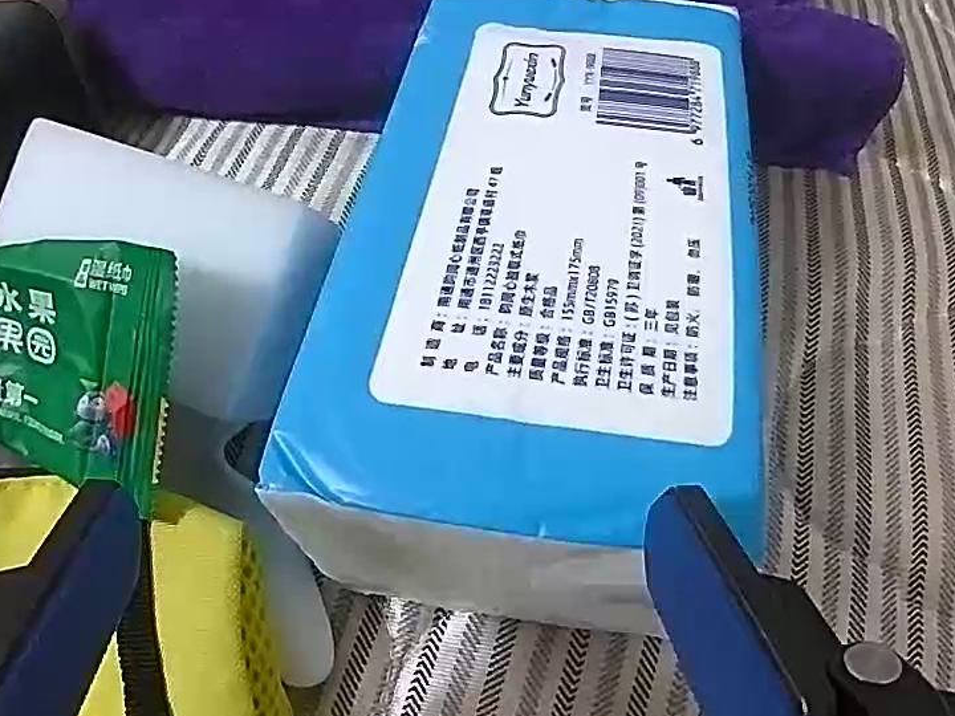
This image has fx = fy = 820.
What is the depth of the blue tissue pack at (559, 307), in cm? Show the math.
Actual size ≈ 8.5 cm
Edges: (323, 287), (761, 325)
Size in the image = √((761 − 323)² + (325 − 287)²) = 440 px
Distance = focal length × actual size / size in the image = 820 × 8.5 / 440 = 15.8 cm
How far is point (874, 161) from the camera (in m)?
0.240
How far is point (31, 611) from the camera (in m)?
0.078
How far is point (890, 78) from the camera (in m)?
0.207
